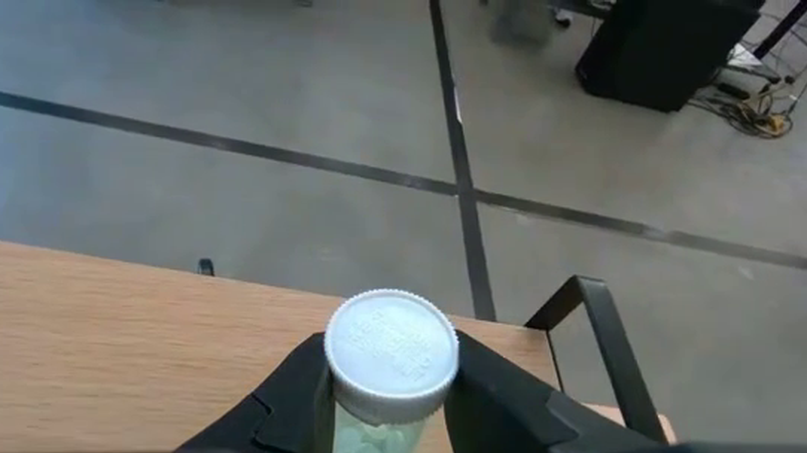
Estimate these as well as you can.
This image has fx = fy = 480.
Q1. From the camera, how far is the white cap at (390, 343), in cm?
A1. 9.4

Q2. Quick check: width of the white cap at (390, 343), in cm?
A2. 2.5

